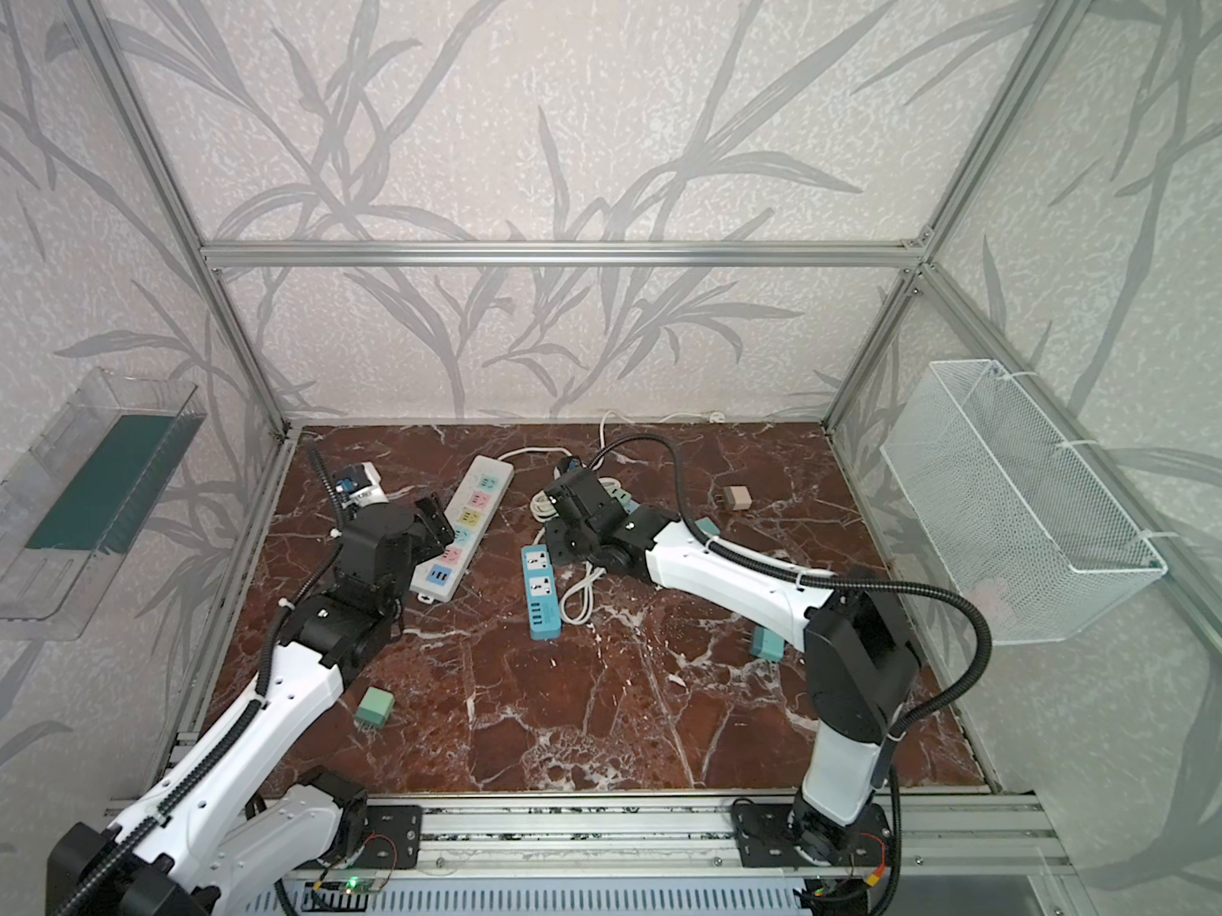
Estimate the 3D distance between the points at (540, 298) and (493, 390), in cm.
24.2
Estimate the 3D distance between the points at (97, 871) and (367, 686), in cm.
51.7
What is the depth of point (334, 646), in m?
0.53
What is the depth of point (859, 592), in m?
0.52
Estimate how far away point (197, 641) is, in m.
0.99
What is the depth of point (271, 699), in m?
0.48
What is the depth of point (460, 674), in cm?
90.3
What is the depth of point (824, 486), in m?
1.15
